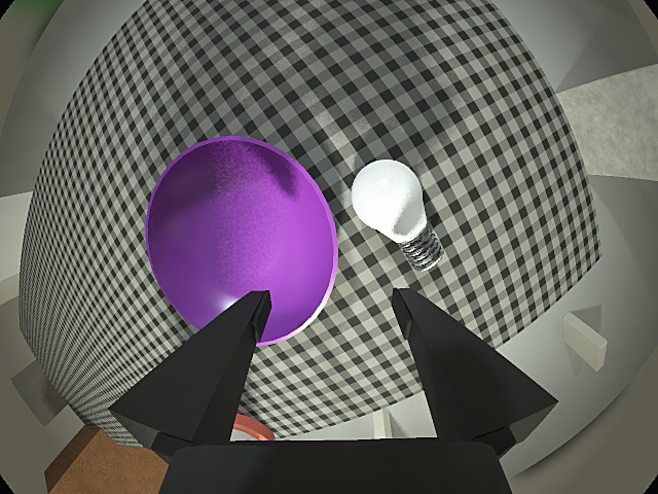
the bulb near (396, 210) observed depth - 139 millimeters
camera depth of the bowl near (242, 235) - 193 millimeters
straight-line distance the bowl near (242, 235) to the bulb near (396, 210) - 123 millimeters
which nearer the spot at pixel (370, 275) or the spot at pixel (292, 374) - the spot at pixel (370, 275)
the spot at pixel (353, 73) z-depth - 159 millimeters
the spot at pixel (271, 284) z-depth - 201 millimeters
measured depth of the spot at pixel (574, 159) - 152 millimeters
